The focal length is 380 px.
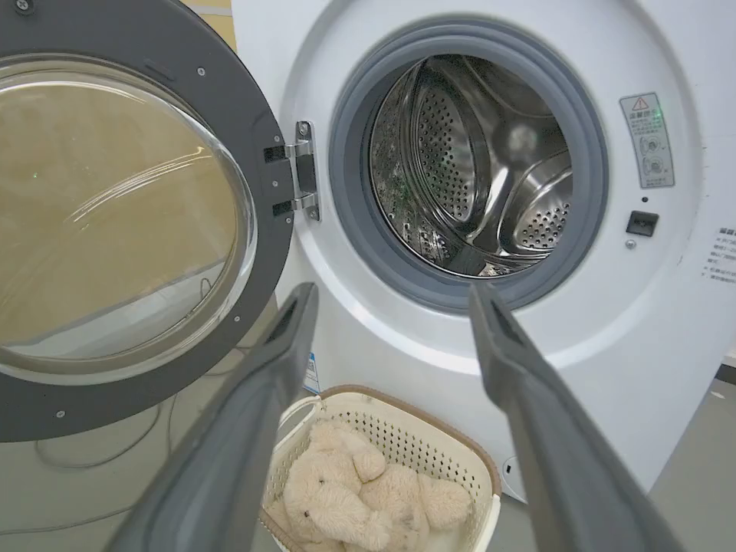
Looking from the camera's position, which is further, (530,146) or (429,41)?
(530,146)

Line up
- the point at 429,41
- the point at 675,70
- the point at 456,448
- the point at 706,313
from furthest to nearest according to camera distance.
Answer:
the point at 456,448 → the point at 429,41 → the point at 706,313 → the point at 675,70

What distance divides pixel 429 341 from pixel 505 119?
1.566 ft

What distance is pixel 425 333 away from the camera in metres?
0.551

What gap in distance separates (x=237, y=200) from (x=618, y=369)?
18.02 inches

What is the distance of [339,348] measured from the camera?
662mm

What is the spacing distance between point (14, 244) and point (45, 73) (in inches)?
5.90

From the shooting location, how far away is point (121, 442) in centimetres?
73.8

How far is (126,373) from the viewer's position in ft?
1.264

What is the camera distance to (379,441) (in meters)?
0.637

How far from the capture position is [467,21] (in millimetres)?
357

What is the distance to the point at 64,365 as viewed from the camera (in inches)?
14.45

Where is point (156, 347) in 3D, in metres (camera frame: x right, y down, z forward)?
(-0.230, 0.078, 0.418)

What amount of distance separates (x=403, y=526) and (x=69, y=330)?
444 millimetres

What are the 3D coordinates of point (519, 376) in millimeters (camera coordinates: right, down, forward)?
(31, 21, 76)

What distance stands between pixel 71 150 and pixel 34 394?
0.247 m

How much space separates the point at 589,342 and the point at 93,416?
1.874ft

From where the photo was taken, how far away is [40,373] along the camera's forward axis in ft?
1.137

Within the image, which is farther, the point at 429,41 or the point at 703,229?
the point at 429,41

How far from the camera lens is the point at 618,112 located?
1.032 feet

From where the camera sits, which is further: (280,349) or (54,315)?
(54,315)

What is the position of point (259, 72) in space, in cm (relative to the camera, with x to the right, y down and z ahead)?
(-14.8, -27.8, 51.4)

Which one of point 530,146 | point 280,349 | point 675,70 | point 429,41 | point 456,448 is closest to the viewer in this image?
point 280,349
